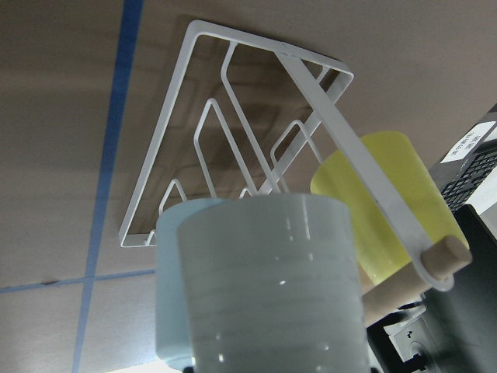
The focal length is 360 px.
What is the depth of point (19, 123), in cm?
22.4
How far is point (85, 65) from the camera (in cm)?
21.0
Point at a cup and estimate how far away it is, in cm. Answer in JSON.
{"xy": [269, 264], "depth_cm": 10.4}
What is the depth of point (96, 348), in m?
0.573
